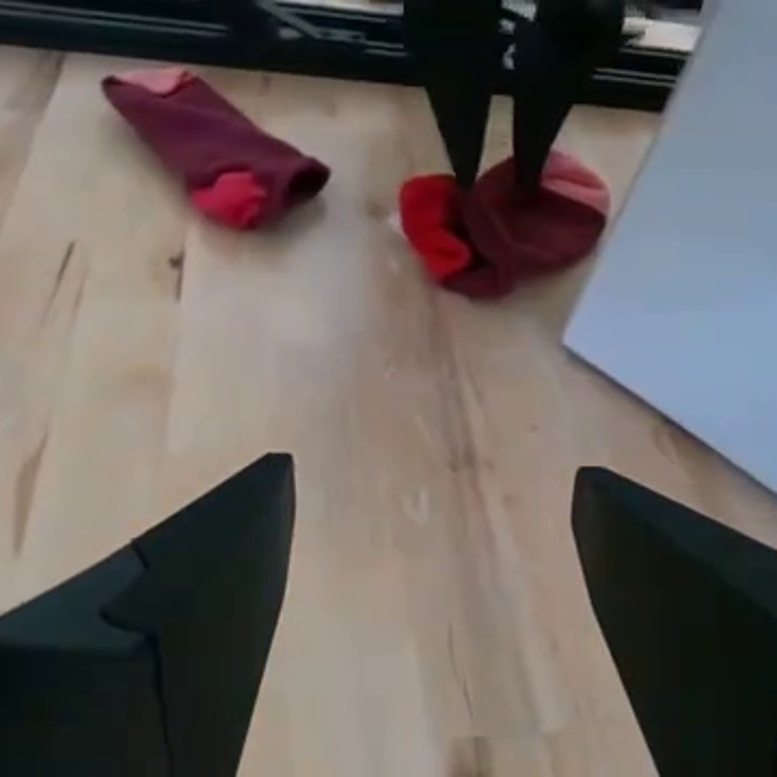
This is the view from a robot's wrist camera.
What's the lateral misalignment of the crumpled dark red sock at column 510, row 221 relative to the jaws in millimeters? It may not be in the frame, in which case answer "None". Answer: Best guess: 62 millimetres to the right.
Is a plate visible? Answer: no
